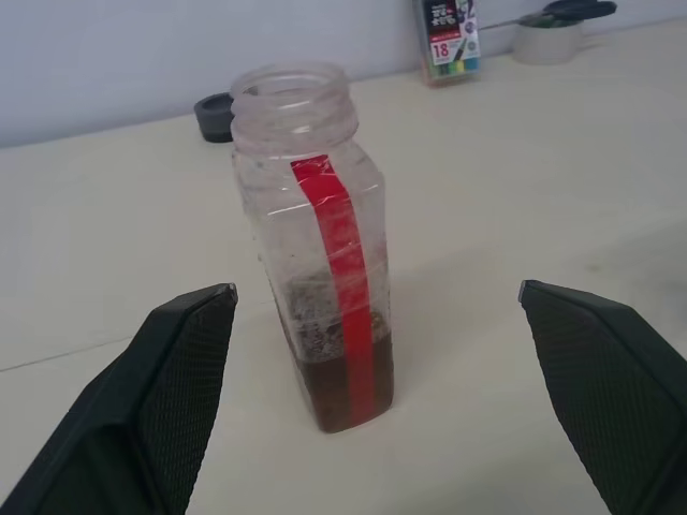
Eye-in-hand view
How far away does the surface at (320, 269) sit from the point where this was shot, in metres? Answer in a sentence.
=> The range from the camera to the surface at (320, 269) is 0.137 metres.
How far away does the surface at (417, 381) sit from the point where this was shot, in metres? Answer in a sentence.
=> The range from the camera to the surface at (417, 381) is 0.211 metres.
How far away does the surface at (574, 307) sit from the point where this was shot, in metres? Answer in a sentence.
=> The range from the camera to the surface at (574, 307) is 0.080 metres.
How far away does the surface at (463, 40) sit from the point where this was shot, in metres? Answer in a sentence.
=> The range from the camera to the surface at (463, 40) is 0.499 metres.
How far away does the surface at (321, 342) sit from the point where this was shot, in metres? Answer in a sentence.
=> The range from the camera to the surface at (321, 342) is 0.157 metres.
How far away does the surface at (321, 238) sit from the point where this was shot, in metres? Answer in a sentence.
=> The range from the camera to the surface at (321, 238) is 0.130 metres.
